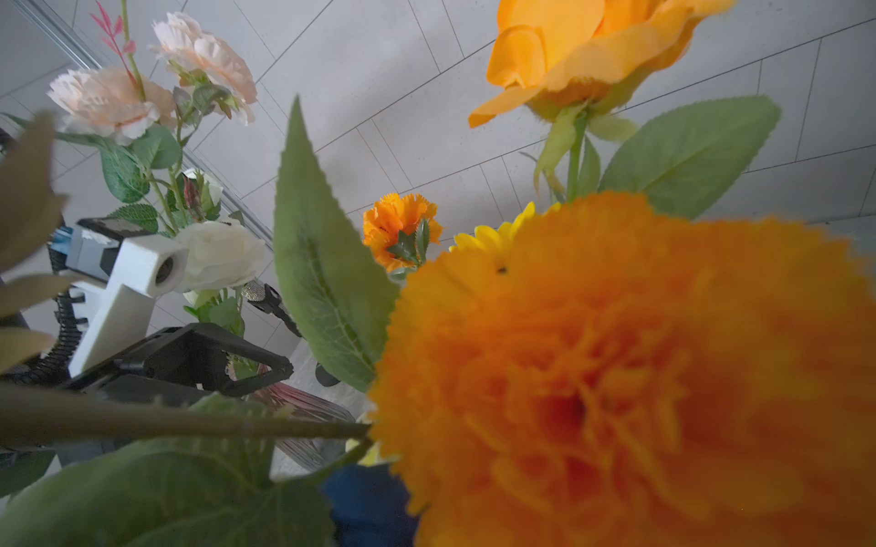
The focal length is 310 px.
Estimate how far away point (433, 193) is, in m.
0.565
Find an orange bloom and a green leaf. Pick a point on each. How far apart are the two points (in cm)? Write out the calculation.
Orange bloom: pixel (397, 213), depth ≈ 23.6 cm
Green leaf: pixel (691, 151), depth ≈ 10.6 cm
Offset in the image plane ≈ 11.5 cm
Depth offset = 23.6 − 10.6 = 13.0 cm
Distance = √(offset in the image plane² + depth offset²) = √(11.5² + 13.0²) = 17.4 cm
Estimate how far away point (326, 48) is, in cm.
44.5
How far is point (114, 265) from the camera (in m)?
0.191
